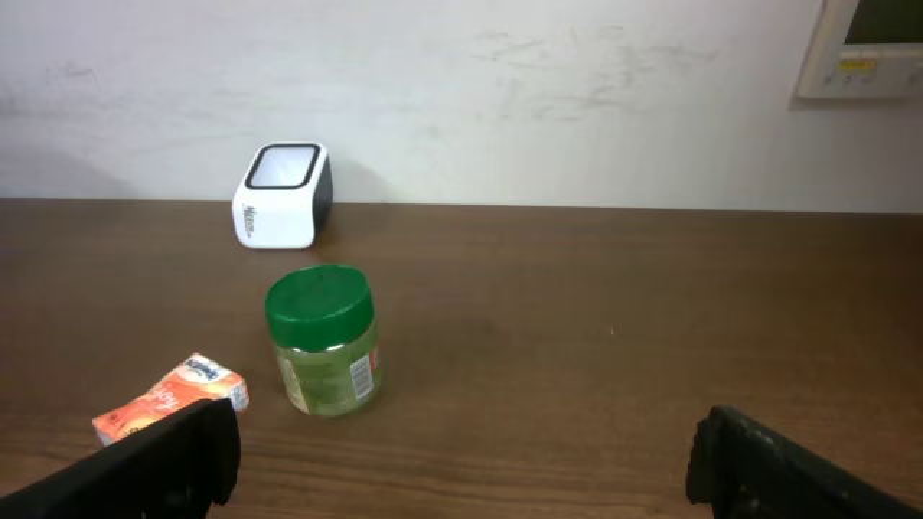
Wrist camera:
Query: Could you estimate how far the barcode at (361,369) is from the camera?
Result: I'd estimate 304 mm.
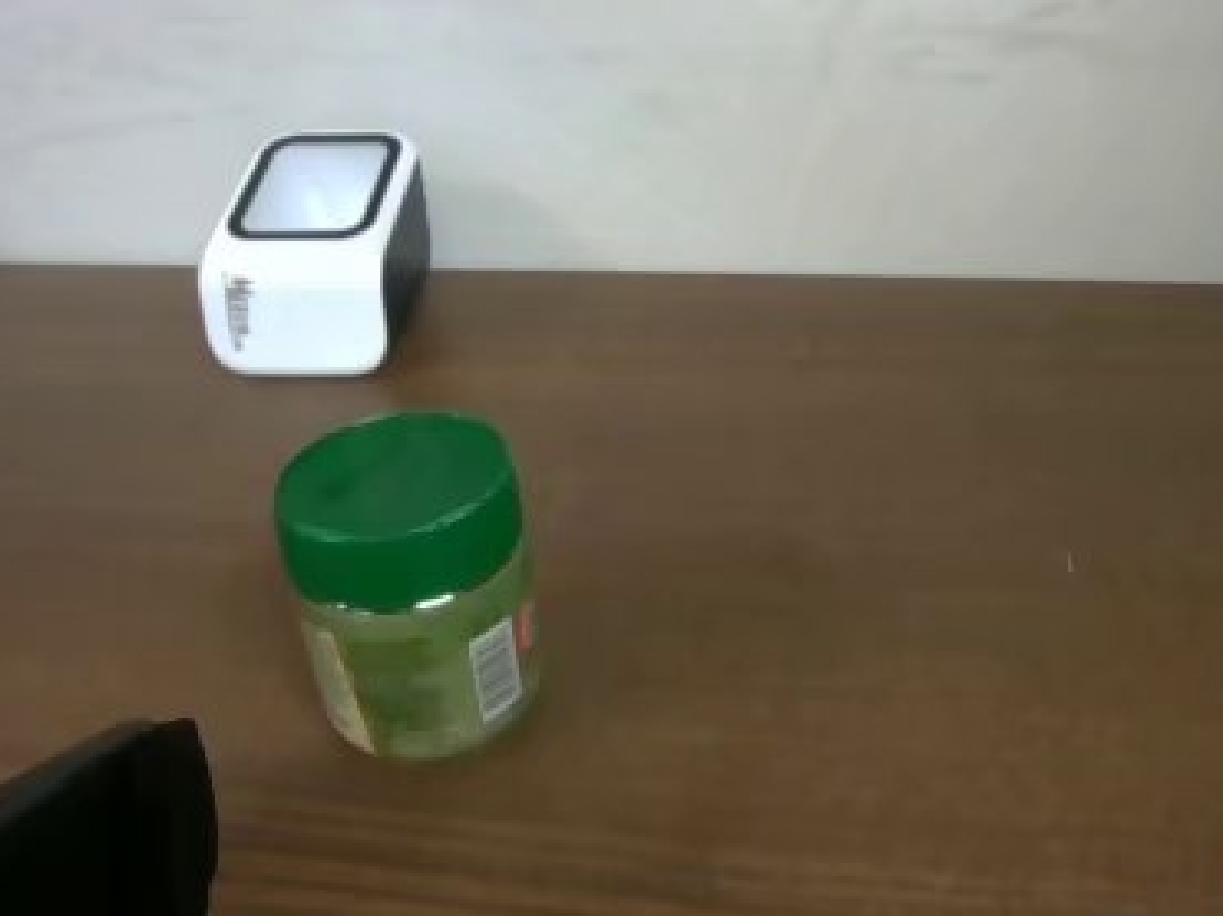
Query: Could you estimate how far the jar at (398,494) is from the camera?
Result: I'd estimate 290 mm.
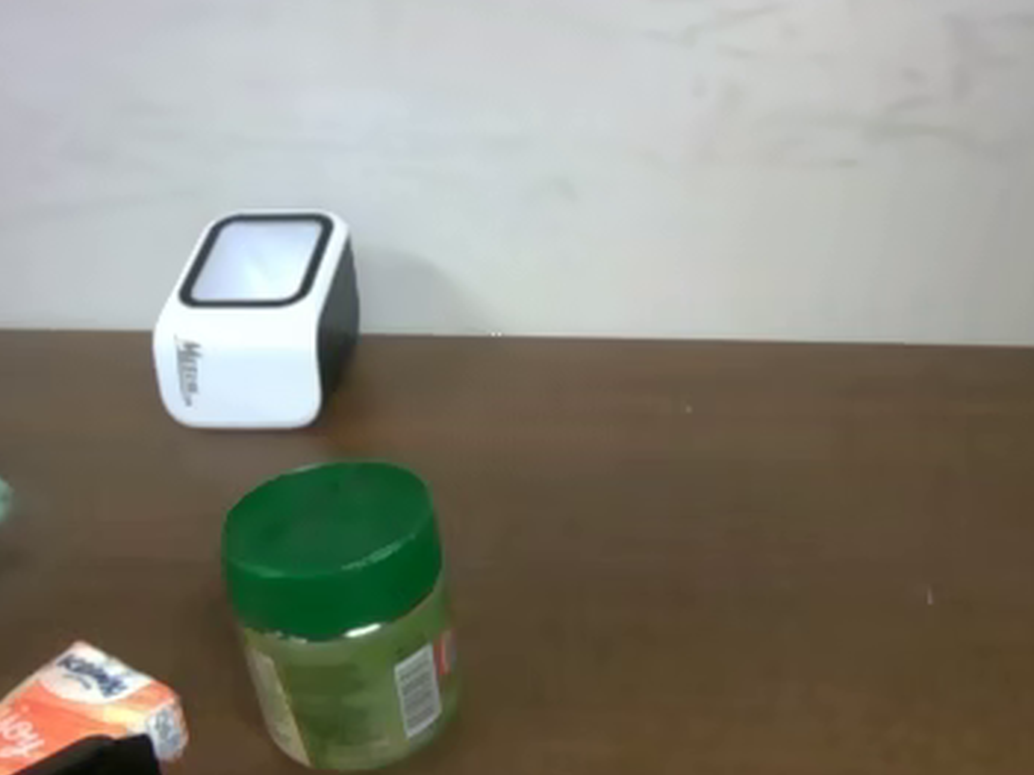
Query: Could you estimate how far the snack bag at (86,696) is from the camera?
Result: I'd estimate 306 mm.
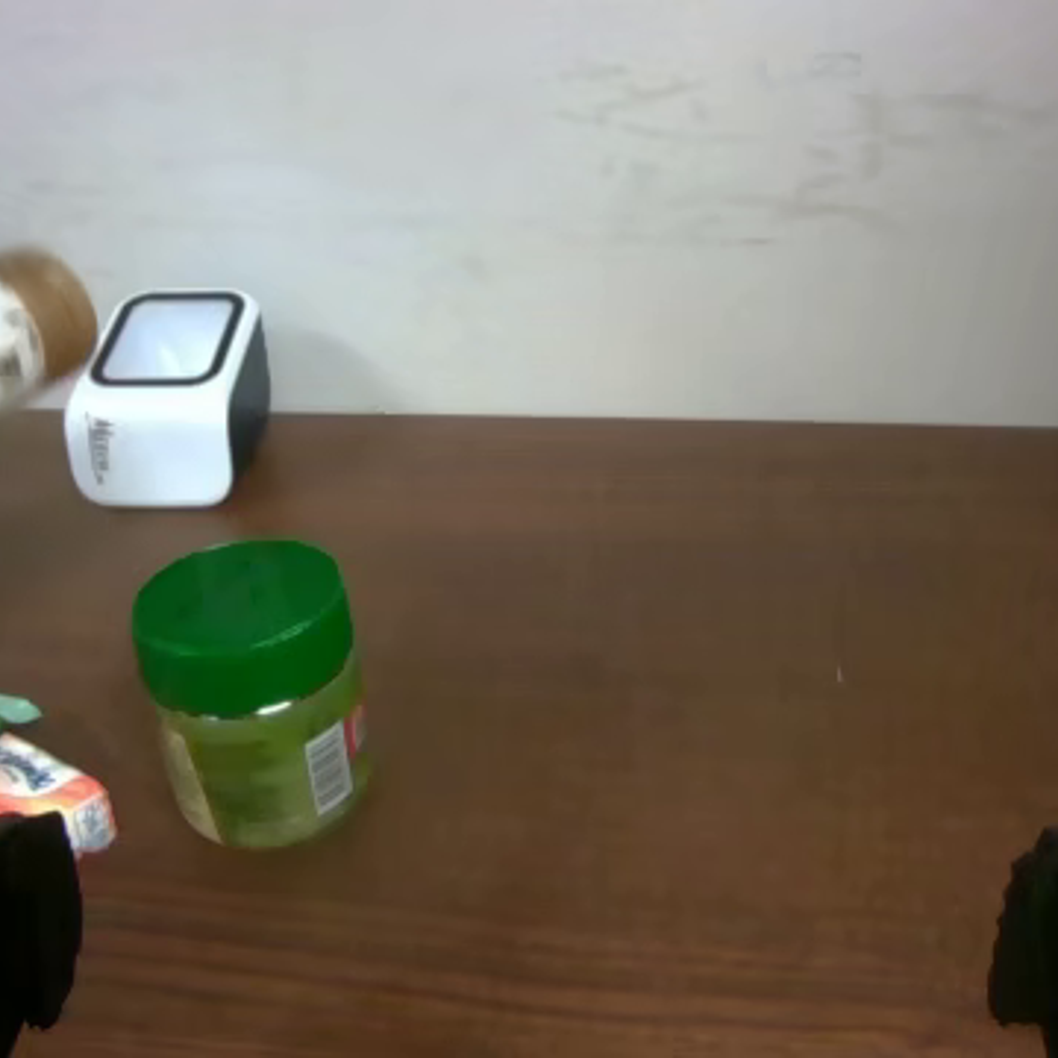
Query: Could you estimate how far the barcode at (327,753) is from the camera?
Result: I'd estimate 305 mm.
